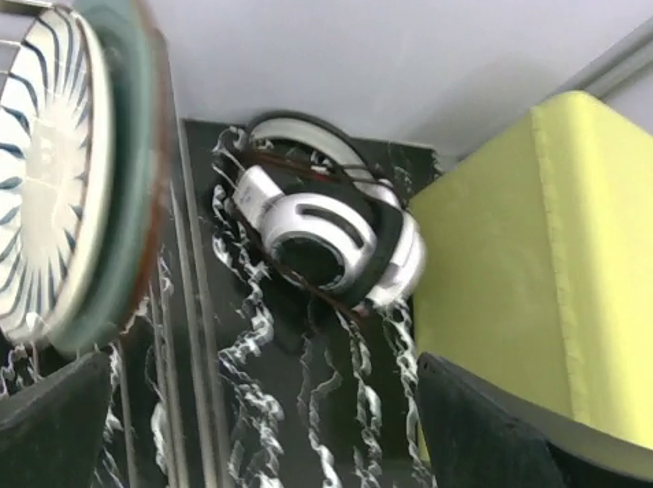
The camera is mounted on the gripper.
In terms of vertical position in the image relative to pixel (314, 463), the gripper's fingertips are further up.
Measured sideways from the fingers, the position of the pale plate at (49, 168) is 0.132 m left.
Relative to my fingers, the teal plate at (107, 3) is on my left.
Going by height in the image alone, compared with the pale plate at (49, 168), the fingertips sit lower.
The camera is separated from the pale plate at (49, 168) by 0.331 m.
